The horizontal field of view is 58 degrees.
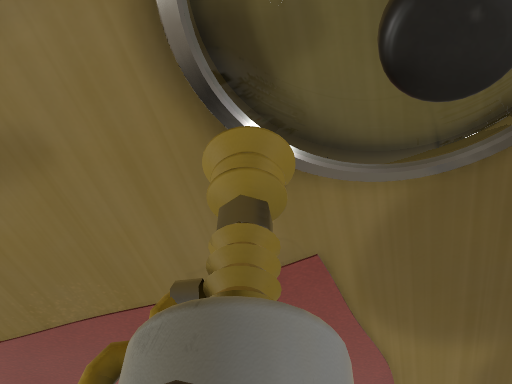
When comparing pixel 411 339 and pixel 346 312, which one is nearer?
pixel 346 312

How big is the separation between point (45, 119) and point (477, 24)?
0.176 metres

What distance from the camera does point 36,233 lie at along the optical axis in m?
0.259

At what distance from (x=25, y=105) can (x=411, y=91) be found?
0.162 metres

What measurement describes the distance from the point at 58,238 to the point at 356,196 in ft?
0.543

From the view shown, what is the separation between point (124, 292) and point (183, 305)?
0.239 meters

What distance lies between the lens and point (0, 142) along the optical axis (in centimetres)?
21.7

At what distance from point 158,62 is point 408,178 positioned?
0.403 ft

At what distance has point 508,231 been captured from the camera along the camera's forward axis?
257 mm

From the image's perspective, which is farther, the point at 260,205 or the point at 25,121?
the point at 25,121

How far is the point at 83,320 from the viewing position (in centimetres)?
31.4

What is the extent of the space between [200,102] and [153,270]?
4.79 inches

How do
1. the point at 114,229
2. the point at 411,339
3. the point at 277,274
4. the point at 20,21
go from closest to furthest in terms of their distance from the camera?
1. the point at 277,274
2. the point at 20,21
3. the point at 114,229
4. the point at 411,339

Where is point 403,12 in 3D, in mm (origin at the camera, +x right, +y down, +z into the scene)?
(38, -46, 120)

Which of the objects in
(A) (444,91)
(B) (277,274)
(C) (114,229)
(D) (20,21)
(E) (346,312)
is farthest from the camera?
(E) (346,312)

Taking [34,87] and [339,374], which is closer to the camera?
[339,374]

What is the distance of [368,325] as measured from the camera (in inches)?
12.59

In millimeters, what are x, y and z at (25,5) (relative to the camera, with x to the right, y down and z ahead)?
(-87, -70, 175)

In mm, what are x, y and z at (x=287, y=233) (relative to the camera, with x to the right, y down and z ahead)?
(17, 23, 258)

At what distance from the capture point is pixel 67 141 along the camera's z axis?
0.217 m

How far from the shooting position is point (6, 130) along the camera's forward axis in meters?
0.213

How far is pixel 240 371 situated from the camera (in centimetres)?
6.3

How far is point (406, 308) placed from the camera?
306mm
